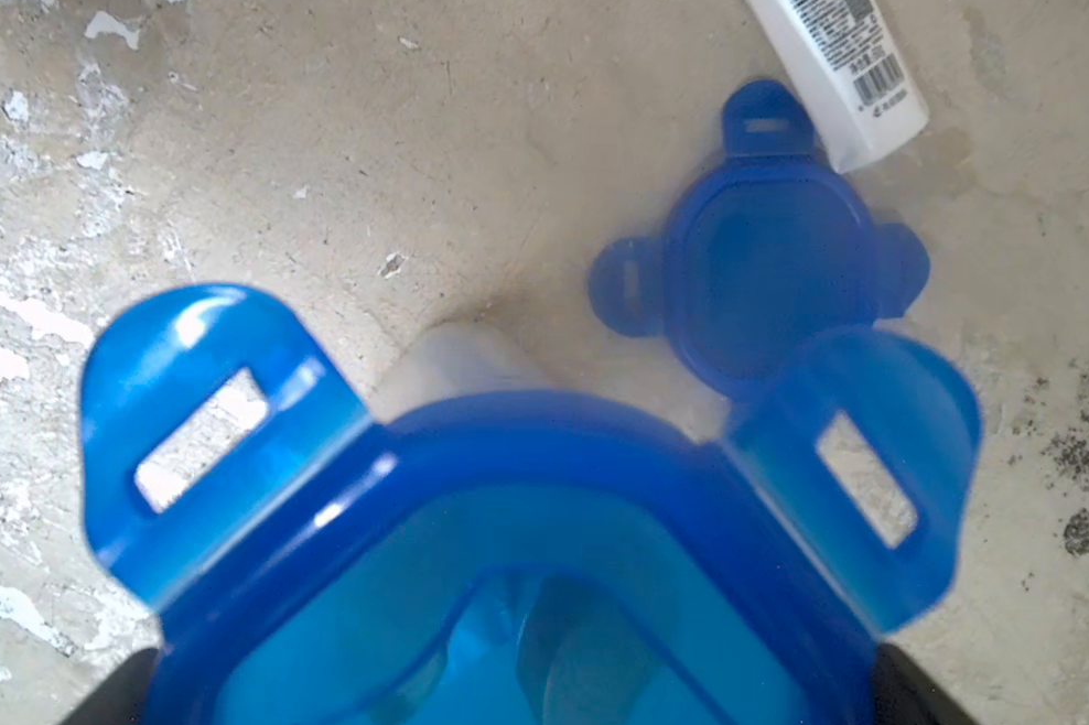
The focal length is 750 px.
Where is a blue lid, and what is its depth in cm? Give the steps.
Pixel: (772, 262)
Opposite edges: (685, 364), (841, 176)
Size in pixels = sqrt((841 - 685)^2 + (364 - 176)^2) = 244 px
Actual size: about 8.6 cm
Depth = focal length * actual size / size in pixels = 750 * 8.6 / 244 = 26.4 cm
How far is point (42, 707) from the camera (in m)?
0.251
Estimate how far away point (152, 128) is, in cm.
24.1
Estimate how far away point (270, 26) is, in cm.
24.4
